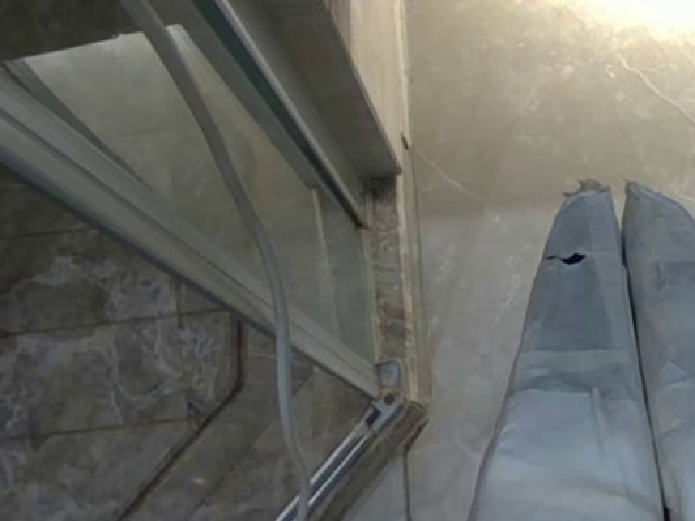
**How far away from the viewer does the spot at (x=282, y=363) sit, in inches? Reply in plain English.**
From where the picture was taken, the spot at (x=282, y=363) is about 15.8 in away.

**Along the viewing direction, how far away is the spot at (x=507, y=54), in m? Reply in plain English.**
The spot at (x=507, y=54) has a depth from the camera of 0.716 m.

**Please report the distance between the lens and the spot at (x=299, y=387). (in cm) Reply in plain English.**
The spot at (x=299, y=387) has a depth from the camera of 62.3 cm.

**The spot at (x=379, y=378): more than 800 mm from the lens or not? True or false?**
false

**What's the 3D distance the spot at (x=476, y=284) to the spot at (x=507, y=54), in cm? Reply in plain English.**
The real-world distance between the spot at (x=476, y=284) and the spot at (x=507, y=54) is approximately 20.8 cm.

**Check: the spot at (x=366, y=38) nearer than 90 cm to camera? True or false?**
true

